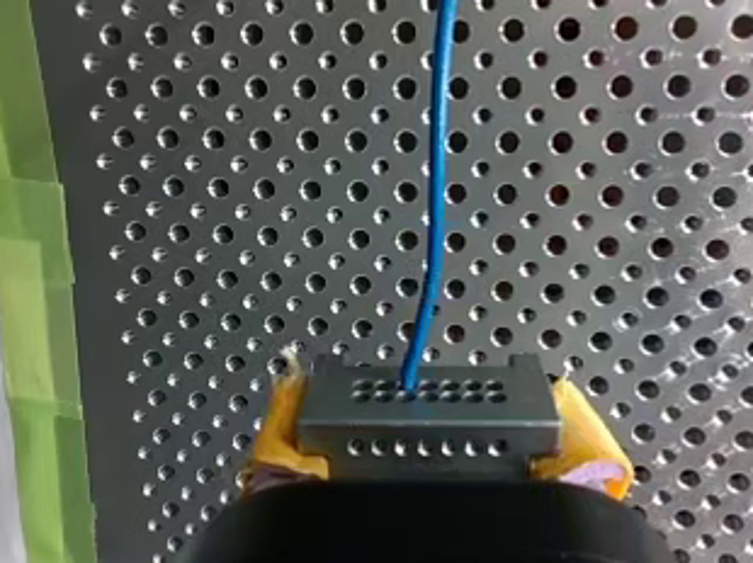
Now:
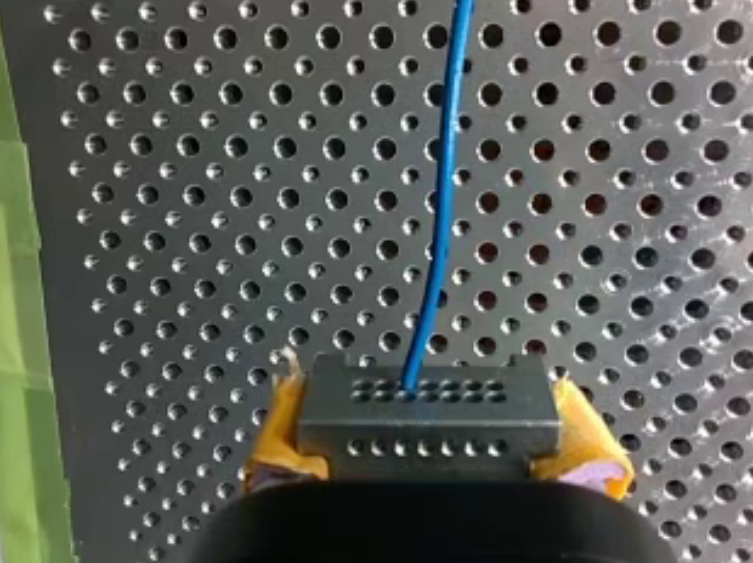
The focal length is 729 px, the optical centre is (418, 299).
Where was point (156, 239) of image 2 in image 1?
[186, 274]
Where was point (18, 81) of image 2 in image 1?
[57, 125]
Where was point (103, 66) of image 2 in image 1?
[138, 112]
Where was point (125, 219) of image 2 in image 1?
[156, 256]
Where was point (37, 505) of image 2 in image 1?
[64, 528]
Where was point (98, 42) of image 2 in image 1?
[134, 90]
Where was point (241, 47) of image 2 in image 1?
[271, 96]
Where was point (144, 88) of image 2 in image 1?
[177, 133]
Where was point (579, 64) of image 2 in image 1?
[591, 115]
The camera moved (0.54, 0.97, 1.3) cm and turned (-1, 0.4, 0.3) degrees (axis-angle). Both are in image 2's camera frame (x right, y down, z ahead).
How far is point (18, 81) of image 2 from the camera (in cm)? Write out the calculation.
Same point in image 1: (57, 125)
Lens distortion: small
Without the rotation = (57, 125) rotated by (1, -0.4, -0.3) degrees = (48, 113)
Parallax in y = 113 - 81 = 32 px
Pixels from centre = 113 - 299 = -186 px
Depth = (focal length * move down - pixels from centre * move ahead) / parallax = (729 * 0.97 - (-186) * 1.3) / 32 = (707.13 - (-241.8)) / 32 = 948.93 / 32 = 29.7 cm
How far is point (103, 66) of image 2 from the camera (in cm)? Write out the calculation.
Same point in image 1: (138, 112)
Lens distortion: small
Without the rotation = (138, 112) rotated by (1, -0.4, -0.3) degrees = (130, 99)
Parallax in y = 99 - 66 = 33 px
Pixels from centre = 99 - 299 = -200 px
Depth = (focal length * move down - pixels from centre * move ahead) / parallax = (729 * 0.97 - (-200) * 1.3) / 33 = (707.13 - (-260)) / 33 = 967.13 / 33 = 29.3 cm
